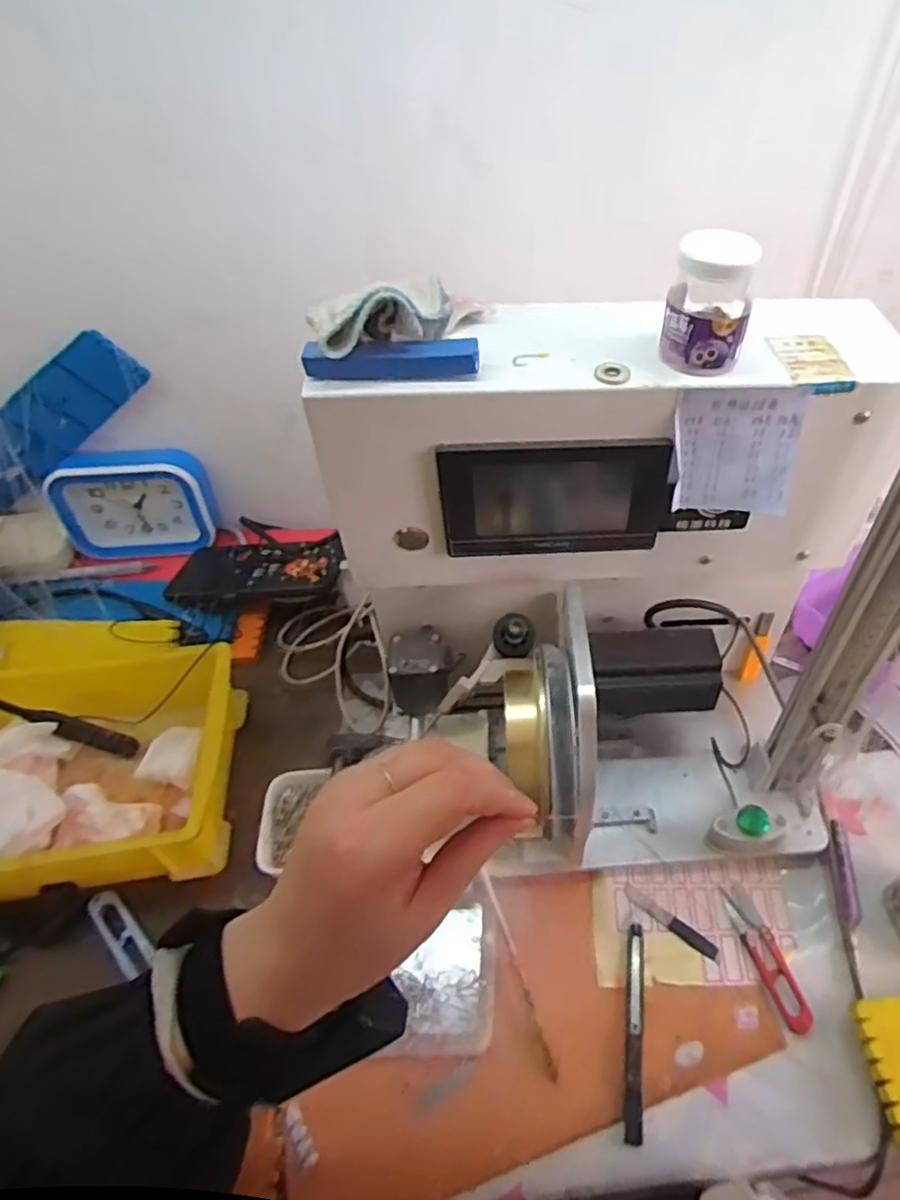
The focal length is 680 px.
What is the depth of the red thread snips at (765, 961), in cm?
49.4
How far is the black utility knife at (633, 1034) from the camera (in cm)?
46.1
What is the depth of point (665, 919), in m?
0.505
